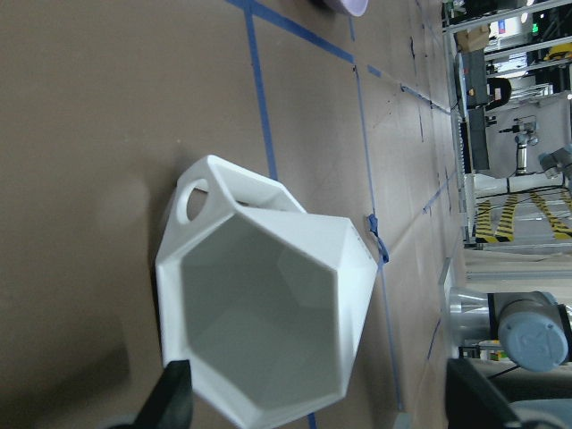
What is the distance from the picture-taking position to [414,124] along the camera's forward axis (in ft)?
2.722

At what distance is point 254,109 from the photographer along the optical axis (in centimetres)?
25.4

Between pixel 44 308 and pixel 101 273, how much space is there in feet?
0.076

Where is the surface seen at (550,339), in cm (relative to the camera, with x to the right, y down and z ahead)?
(51.2, 24.7, 81.1)

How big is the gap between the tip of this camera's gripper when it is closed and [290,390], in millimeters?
15

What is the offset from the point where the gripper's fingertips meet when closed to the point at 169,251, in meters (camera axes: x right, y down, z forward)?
(-0.060, -0.044, 0.003)

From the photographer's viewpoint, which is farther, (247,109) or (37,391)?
(247,109)

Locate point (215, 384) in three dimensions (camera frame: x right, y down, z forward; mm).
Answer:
(-30, 69, 167)

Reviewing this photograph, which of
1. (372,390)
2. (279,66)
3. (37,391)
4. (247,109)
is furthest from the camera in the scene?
(372,390)

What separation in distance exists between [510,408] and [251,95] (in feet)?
0.678

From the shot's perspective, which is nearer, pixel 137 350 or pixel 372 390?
pixel 137 350

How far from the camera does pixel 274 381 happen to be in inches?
6.34

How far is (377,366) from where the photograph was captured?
454 mm

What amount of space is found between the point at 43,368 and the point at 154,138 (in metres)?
0.095

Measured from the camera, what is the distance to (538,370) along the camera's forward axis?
2.717 feet

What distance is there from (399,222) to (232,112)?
1.452ft

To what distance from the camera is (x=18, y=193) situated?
12.3 centimetres

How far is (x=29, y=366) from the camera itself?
0.122 metres

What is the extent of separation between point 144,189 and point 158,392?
0.264 feet

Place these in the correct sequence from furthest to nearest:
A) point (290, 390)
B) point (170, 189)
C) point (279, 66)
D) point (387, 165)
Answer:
point (387, 165) > point (279, 66) > point (170, 189) > point (290, 390)

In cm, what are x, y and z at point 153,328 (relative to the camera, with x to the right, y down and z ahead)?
(-5.5, 4.6, 16.6)

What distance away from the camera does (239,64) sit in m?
0.243

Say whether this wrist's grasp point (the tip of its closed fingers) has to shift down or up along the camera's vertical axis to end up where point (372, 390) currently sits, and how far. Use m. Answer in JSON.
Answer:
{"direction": "down", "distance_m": 0.125}

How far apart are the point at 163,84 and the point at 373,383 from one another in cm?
37.4

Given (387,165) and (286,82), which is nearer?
(286,82)

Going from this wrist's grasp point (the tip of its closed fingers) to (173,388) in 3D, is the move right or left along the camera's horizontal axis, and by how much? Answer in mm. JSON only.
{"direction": "left", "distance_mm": 47}

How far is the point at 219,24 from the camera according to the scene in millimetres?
227
